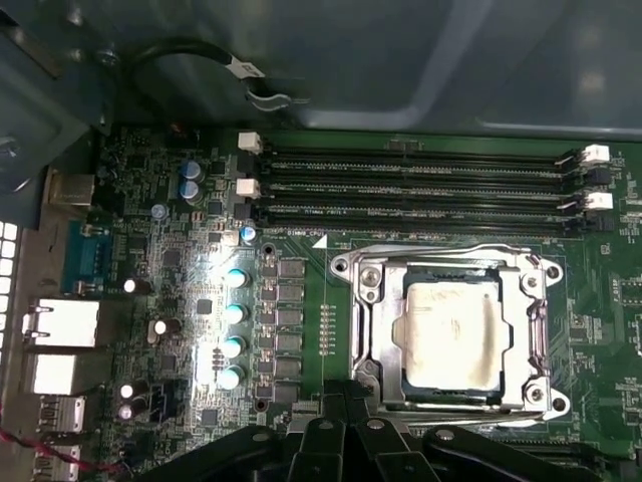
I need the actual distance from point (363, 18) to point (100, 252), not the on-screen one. ~139 mm
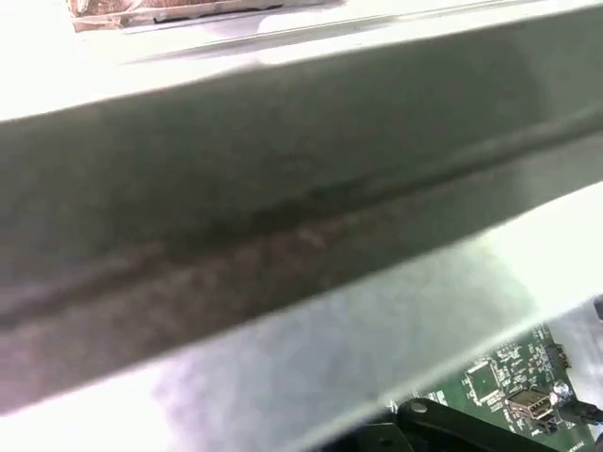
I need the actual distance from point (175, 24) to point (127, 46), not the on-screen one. ~29 mm
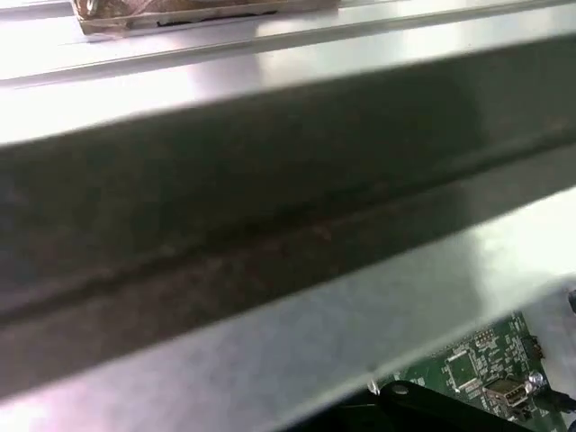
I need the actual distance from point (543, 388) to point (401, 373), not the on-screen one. ~88 mm
